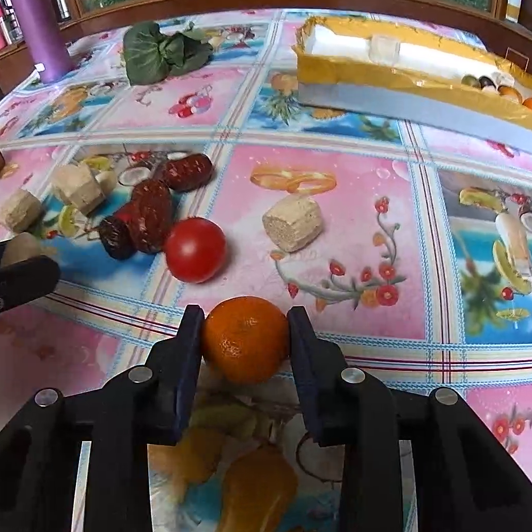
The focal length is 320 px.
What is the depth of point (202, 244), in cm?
14.4
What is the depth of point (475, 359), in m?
0.112
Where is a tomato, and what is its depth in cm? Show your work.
Pixel: (196, 244)
Edges: (195, 217), (195, 282)
Apparent size = 282 - 217 = 65 px
Physical size ~ 3.1 cm
Distance from the camera = focal length * physical size / apparent size = 320 * 3.1 / 65 = 15.3 cm
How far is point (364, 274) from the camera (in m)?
0.150
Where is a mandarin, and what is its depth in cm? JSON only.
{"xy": [245, 335], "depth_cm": 10.2}
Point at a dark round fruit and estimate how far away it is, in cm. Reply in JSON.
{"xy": [113, 232], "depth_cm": 16.4}
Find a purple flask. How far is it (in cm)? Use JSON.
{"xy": [38, 18], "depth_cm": 33.1}
